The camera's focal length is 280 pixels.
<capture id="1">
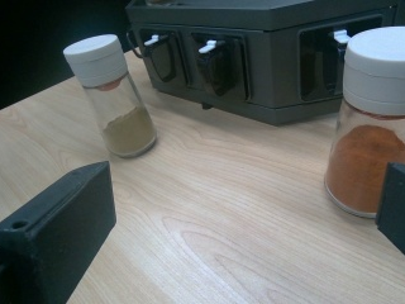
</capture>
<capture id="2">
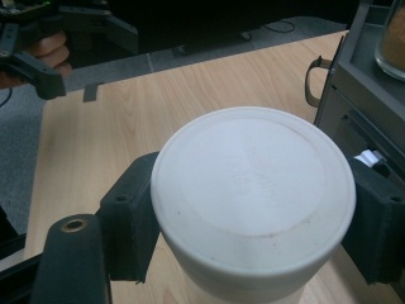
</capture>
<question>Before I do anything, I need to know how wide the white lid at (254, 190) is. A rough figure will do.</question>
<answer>Roughly 2 inches.</answer>
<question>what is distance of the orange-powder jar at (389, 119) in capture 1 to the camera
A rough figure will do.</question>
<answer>7 inches, roughly.</answer>
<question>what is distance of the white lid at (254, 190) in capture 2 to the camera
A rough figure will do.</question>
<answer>Roughly 3 inches from the viewpoint.</answer>
